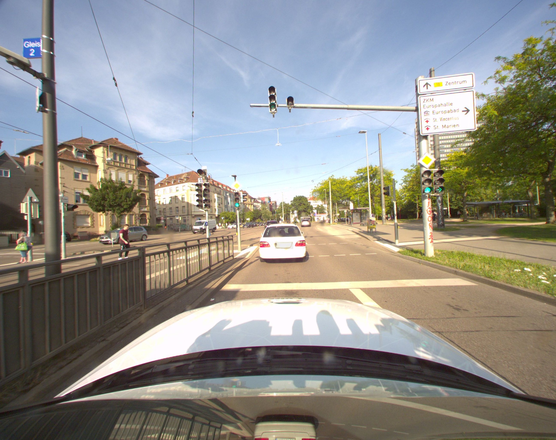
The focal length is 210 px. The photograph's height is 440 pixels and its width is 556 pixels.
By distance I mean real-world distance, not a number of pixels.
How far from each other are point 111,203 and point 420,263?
36.1 meters

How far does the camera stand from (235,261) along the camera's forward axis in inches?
306

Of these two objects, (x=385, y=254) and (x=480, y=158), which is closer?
(x=385, y=254)

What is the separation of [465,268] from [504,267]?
961 millimetres

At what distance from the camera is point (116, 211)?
30063 millimetres

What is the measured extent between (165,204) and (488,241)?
7513 cm

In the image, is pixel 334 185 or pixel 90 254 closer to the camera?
pixel 90 254

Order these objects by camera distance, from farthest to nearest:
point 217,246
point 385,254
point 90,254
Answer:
1. point 385,254
2. point 217,246
3. point 90,254

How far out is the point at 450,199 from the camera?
195 feet

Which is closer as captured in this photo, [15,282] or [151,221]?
[15,282]

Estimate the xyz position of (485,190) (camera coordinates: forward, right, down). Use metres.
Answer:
(13.78, 13.52, -1.83)

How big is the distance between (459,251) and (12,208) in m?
72.1

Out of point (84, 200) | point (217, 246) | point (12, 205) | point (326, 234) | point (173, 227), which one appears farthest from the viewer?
point (173, 227)

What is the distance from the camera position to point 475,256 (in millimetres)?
6594

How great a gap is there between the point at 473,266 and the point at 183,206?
68289mm

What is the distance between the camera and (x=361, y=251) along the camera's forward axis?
9.70 m

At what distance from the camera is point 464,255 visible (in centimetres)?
692

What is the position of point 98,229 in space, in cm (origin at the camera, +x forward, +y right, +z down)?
(3580, -3162, 186)

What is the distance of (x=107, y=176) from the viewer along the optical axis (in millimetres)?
35684

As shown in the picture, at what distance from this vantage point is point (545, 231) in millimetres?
12373

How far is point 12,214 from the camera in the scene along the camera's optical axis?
43.3 m

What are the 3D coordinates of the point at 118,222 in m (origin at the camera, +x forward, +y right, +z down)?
(30.53, -24.00, 0.52)

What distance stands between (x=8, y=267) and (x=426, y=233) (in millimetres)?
18804
